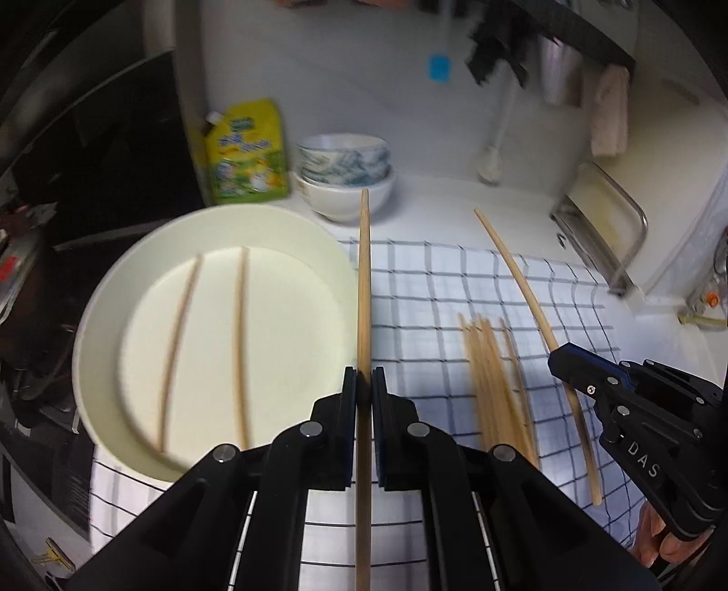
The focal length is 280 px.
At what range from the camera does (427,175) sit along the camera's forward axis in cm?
43.8

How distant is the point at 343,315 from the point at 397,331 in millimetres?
65

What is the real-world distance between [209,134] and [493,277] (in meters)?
0.48

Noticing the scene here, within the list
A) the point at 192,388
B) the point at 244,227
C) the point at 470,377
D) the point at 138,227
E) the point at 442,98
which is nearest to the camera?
the point at 192,388

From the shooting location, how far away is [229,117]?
0.33 metres

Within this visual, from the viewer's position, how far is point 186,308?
26.0cm

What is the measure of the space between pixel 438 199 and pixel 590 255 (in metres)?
0.31

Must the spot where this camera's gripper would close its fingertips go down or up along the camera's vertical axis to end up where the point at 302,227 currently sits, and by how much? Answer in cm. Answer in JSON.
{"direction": "up", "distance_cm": 11.4}

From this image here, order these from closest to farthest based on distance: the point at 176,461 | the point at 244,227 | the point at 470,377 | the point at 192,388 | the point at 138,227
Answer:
the point at 176,461 < the point at 192,388 < the point at 470,377 < the point at 244,227 < the point at 138,227

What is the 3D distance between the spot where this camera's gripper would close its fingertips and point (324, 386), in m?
0.11

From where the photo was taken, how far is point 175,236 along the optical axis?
272mm

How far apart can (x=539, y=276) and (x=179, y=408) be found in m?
0.45

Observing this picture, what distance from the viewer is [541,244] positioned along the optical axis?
417 millimetres

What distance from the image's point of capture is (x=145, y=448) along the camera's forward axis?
16.4cm

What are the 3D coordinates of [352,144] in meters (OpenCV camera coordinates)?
(-0.015, -0.229, 0.350)

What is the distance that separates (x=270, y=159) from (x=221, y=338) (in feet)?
0.97

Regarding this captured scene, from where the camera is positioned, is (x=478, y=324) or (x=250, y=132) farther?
(x=250, y=132)

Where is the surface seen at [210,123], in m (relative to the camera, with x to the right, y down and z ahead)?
(-0.242, -0.288, 0.324)

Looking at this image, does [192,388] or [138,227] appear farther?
[138,227]

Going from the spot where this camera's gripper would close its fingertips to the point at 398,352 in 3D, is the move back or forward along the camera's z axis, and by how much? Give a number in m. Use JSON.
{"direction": "forward", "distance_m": 0.145}

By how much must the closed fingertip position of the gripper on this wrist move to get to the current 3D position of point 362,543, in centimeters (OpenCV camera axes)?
(0.0, 7.3, -3.9)

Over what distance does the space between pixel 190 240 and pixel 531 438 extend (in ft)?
1.45

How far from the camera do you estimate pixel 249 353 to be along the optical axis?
239 millimetres

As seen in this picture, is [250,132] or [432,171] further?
[432,171]

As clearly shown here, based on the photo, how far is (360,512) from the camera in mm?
101

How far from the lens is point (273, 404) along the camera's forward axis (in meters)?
0.21

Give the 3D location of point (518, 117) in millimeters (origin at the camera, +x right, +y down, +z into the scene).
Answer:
(260, -315, 335)
